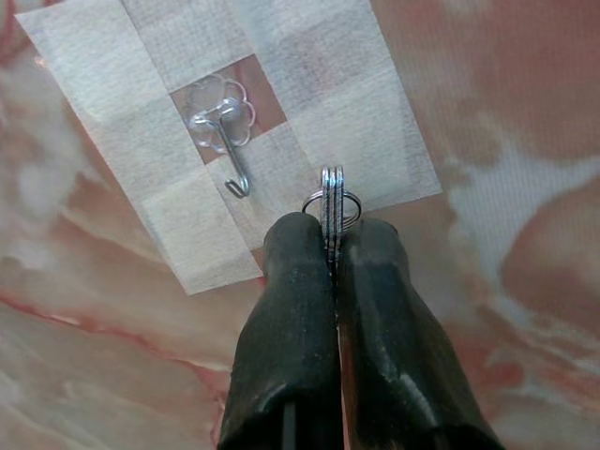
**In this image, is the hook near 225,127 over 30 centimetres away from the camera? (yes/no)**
No

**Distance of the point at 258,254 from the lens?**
As far as I can tell, the point at 258,254 is 13.5 centimetres from the camera.

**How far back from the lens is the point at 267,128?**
The point at 267,128 appears at a camera distance of 11.6 centimetres.

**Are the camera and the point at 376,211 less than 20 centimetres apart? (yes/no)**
Yes

